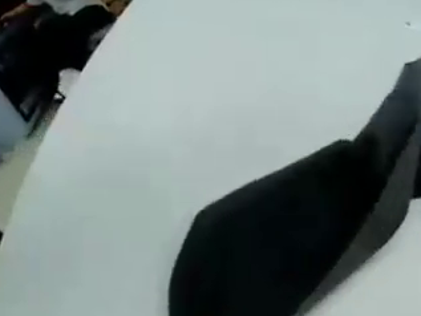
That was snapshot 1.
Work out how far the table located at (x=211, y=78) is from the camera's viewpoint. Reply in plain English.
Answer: From the viewpoint of this photo, the table located at (x=211, y=78) is 256 mm away.
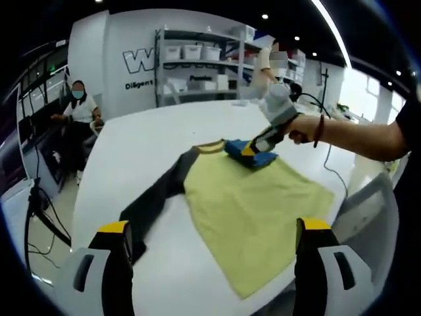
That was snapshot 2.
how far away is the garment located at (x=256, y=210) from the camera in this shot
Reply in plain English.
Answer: The scene depth at the garment located at (x=256, y=210) is 273 mm.
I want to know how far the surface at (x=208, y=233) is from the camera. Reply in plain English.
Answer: The distance between the lens and the surface at (x=208, y=233) is 231 mm.
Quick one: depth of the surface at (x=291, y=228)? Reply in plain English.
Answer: The distance from the camera to the surface at (x=291, y=228) is 229 mm.
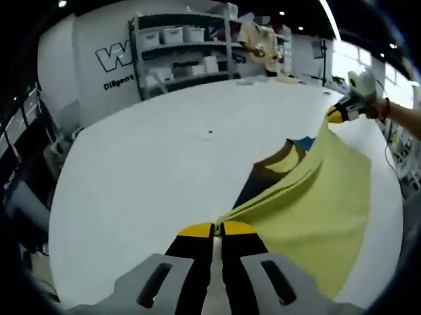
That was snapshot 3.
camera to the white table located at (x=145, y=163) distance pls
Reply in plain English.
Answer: Relative to the camera, the white table located at (x=145, y=163) sits at a depth of 257 mm.
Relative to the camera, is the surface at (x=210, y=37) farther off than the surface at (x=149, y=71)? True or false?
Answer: true
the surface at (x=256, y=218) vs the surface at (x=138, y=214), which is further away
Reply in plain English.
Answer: In this photo, of the surface at (x=256, y=218) and the surface at (x=138, y=214), the more distant one is the surface at (x=138, y=214).
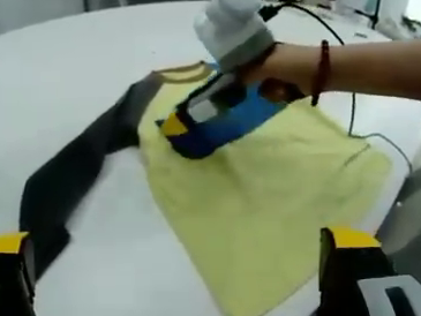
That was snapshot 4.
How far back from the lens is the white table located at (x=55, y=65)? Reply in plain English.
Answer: In this image, the depth of the white table located at (x=55, y=65) is roughly 461 mm.
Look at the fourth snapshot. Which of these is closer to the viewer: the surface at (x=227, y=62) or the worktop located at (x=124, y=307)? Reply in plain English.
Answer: Comparing the surface at (x=227, y=62) with the worktop located at (x=124, y=307), the nearer to the camera is the worktop located at (x=124, y=307).
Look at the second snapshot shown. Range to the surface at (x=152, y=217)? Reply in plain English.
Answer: Relative to the camera, the surface at (x=152, y=217) sits at a depth of 244 mm.
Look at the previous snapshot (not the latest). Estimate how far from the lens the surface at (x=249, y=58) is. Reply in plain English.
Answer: Measured from the camera, the surface at (x=249, y=58) is 1221 mm away.
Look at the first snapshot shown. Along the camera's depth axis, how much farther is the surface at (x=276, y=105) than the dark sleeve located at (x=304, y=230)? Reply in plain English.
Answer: Compared with the dark sleeve located at (x=304, y=230), the surface at (x=276, y=105) is farther from the lens by 88 mm.
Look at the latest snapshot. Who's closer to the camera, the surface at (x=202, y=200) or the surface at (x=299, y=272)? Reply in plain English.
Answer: Looking at the surface at (x=202, y=200) and the surface at (x=299, y=272), what sits nearer the lens is the surface at (x=299, y=272).
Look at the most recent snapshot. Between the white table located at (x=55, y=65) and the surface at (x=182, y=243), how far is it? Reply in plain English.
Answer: Straight-line distance, the surface at (x=182, y=243) to the white table located at (x=55, y=65): 501 mm.
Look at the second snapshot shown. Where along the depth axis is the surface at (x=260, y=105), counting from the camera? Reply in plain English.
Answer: The surface at (x=260, y=105) sits 267 mm from the camera.
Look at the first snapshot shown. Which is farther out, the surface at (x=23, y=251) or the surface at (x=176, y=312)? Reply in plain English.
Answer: Out of the surface at (x=23, y=251) and the surface at (x=176, y=312), the one further from the camera is the surface at (x=23, y=251).
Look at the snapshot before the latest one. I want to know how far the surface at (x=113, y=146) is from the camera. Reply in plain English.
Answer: The surface at (x=113, y=146) has a depth from the camera of 322 mm.
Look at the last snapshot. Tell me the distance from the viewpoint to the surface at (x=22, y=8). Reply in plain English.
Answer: From where the picture was taken, the surface at (x=22, y=8) is about 1538 mm away.
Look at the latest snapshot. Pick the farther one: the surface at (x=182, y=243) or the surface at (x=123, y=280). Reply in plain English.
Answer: Comparing the surface at (x=182, y=243) with the surface at (x=123, y=280), the object at greater depth is the surface at (x=182, y=243).
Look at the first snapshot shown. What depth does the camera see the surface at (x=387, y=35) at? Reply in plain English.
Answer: The camera's distance to the surface at (x=387, y=35) comes out to 291 mm.
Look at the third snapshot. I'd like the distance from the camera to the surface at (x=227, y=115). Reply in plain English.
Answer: Seen from the camera, the surface at (x=227, y=115) lies at a depth of 407 mm.
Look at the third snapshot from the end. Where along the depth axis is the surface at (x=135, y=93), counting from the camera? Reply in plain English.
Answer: From where the picture was taken, the surface at (x=135, y=93) is about 2063 mm away.
